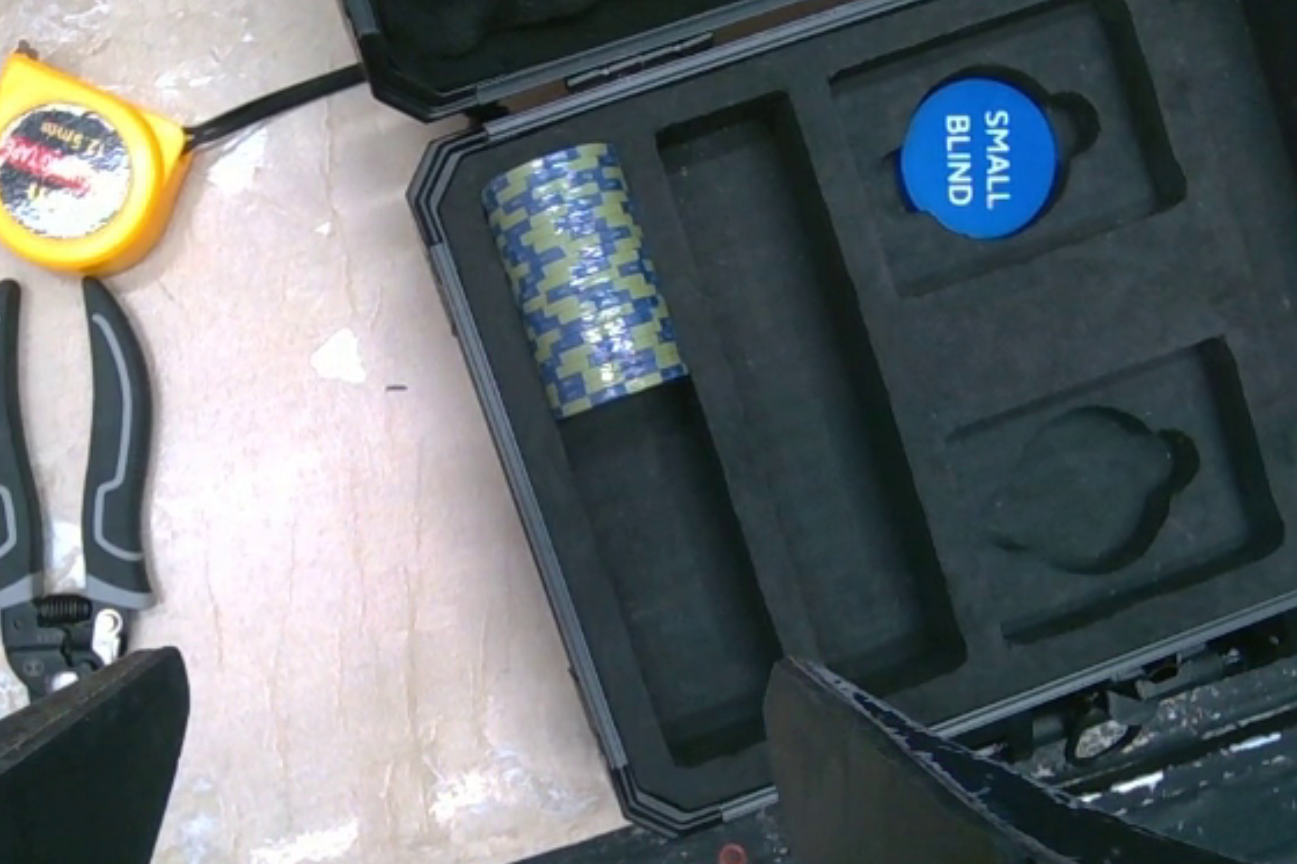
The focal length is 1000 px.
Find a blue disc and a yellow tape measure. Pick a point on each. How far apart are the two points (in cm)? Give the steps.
Blue disc: pixel (978, 154), depth ~ 30.1 cm
Yellow tape measure: pixel (79, 160), depth ~ 29.8 cm
Gap across the image ~ 27.1 cm
Depth gap = 30.1 - 29.8 = 0.3 cm
Total distance = sqrt(gap across the image**2 + depth gap**2) = sqrt(27.1**2 + 0.3**2) = 27.1 cm
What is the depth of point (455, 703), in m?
0.337
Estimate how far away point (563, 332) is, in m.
0.268
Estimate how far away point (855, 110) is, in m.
0.292
